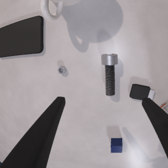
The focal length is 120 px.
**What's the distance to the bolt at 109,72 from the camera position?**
Around 0.168m.

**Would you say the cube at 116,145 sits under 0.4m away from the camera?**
Yes.

